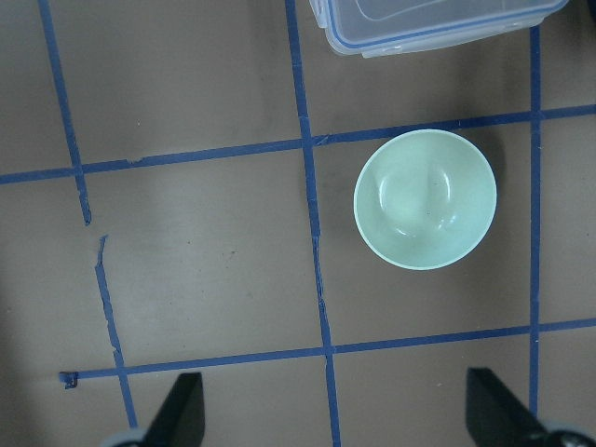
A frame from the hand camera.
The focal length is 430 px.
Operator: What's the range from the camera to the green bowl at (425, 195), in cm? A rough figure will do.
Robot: 46
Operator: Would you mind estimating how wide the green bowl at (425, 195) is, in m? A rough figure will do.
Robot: 0.13
